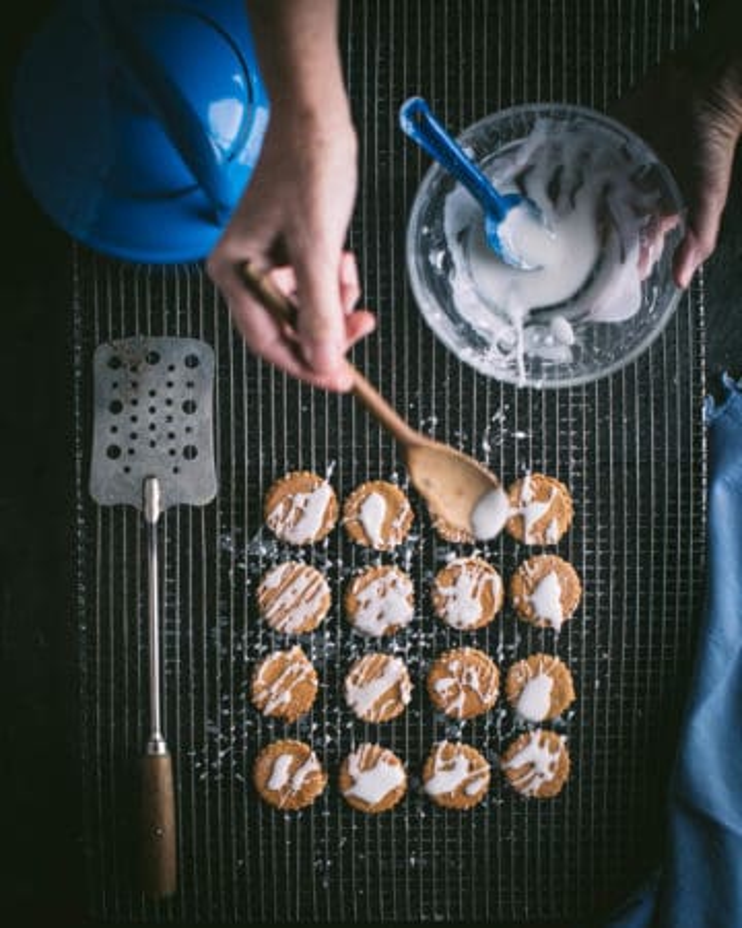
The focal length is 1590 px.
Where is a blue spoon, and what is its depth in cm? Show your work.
Pixel: (468, 176)
Edges: (405, 102), (538, 269)
Size in the image = √((538 - 405)² + (269 - 102)²) = 213 px
True size ≈ 12.4 cm
Distance = focal length · true size / size in the image = 1590 · 12.4 / 213 = 92.6 cm
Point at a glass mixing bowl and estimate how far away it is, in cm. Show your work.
Pixel: (584, 262)
Edges: (481, 372), (619, 124)
Size in the image = √((619 - 481)² + (372 - 124)²) = 284 px
True size ≈ 17.3 cm
Distance = focal length · true size / size in the image = 1590 · 17.3 / 284 = 96.9 cm
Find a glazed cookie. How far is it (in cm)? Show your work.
Pixel: (545, 590)
Edges: (541, 555), (551, 627)
Size in the image = √((551 - 541)² + (627 - 555)²) = 73 px
True size ≈ 4.9 cm
Distance = focal length · true size / size in the image = 1590 · 4.9 / 73 = 106.7 cm
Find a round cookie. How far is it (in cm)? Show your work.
Pixel: (285, 685)
Edges: (271, 716), (299, 648)
Size in the image = √((299 - 271)² + (716 - 648)²) = 74 px
True size ≈ 4.9 cm
Distance = focal length · true size / size in the image = 1590 · 4.9 / 74 = 105.3 cm
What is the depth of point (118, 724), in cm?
105.5
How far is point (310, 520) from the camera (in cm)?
105.3
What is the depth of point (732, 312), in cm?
108.9
